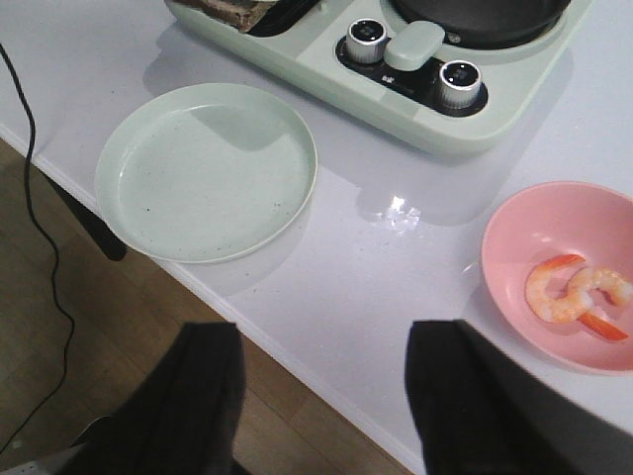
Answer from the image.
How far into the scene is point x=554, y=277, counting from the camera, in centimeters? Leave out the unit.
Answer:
35.7
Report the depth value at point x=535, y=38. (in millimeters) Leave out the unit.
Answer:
416
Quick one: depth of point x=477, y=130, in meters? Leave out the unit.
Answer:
0.372
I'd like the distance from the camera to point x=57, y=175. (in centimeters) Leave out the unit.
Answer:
44.0
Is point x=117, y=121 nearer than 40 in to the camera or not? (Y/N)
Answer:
Y
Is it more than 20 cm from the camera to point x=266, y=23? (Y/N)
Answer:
Y
